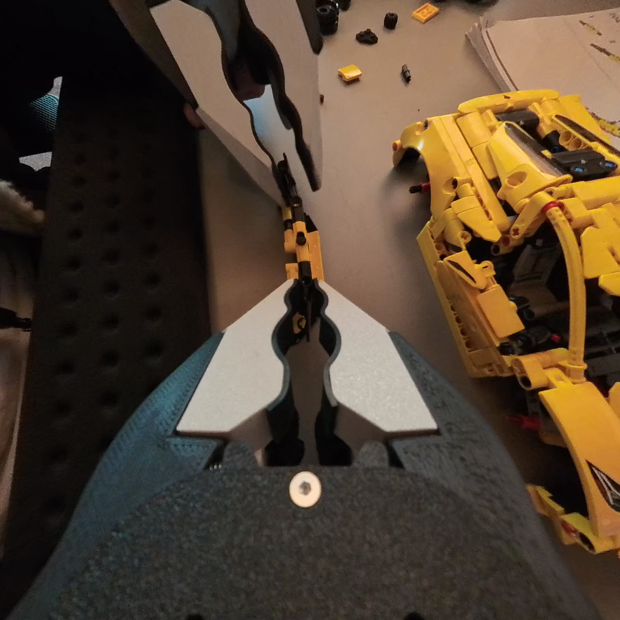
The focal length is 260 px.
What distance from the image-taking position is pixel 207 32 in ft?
0.408

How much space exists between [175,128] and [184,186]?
56 mm

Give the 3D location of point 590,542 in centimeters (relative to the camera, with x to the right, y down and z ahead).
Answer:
(11.6, 9.6, 10.7)

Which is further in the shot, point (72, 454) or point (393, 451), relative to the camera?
point (72, 454)

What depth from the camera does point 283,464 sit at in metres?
0.145

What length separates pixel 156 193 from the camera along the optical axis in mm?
179

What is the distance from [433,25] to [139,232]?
354 millimetres

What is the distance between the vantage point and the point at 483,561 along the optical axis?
41 mm

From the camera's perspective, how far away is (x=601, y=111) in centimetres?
22.3

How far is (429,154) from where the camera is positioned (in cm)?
16.1

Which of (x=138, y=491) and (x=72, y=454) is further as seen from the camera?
(x=72, y=454)

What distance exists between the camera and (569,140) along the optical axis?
0.480ft

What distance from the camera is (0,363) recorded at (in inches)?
6.22

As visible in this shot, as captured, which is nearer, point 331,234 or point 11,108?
point 331,234

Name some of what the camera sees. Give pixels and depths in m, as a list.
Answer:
- small assembly (300, 244): 0.152 m

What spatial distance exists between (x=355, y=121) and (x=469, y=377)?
0.224 meters

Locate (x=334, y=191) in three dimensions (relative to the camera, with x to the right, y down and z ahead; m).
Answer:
(0.019, -0.093, 0.204)

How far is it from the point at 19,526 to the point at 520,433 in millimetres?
258
